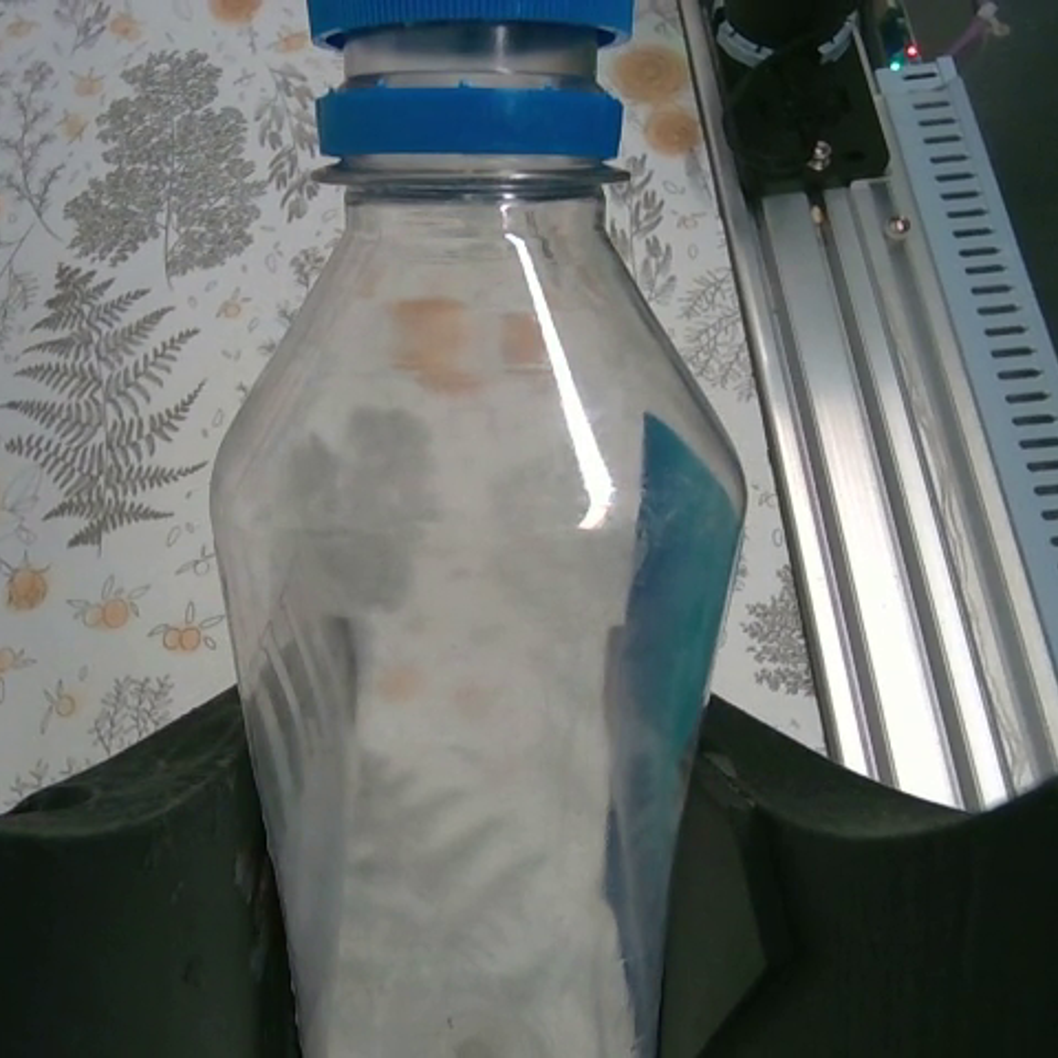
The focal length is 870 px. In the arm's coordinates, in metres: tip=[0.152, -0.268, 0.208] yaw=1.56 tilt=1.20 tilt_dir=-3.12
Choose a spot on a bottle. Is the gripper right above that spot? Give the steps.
Bottle: pixel (481, 664)
Going straight down, the gripper lands at: (479, 639)
Error right in the image ≈ 0.008 m
Error up in the image ≈ -0.018 m
Image right, in the arm's axes = (cos(yaw), sin(yaw)) = (cos(1.56), sin(1.56)) = (0.011, 1.000)
Image up, in the arm's axes = (-sin(yaw), cos(yaw)) = (-1.000, 0.011)
Move = error right · image right + error up · image up = 0.008 · (0.011, 1.000) + (-0.018) · (-1.000, 0.011) = (0.018, 0.008) m
New position = tip + move = (0.152, -0.268) + (0.018, 0.008) = (0.170, -0.260) m
Distance to move = √(0.018² + 0.008²) = 0.01970 m
Lined up (within 0.02 m)? 0.01970 < 0.02, so yes
